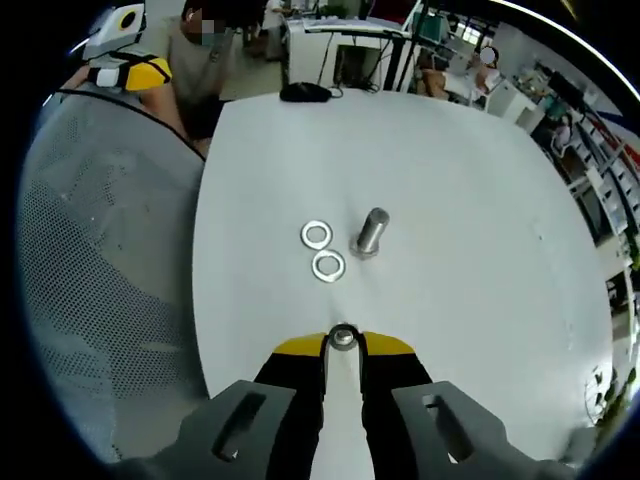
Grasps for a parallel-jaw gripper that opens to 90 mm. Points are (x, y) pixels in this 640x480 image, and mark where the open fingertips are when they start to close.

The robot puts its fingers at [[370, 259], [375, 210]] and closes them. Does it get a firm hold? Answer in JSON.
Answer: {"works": true}

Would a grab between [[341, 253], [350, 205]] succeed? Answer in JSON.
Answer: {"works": false, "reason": "slips"}

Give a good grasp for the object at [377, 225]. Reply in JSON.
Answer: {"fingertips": [[347, 223], [392, 243]]}

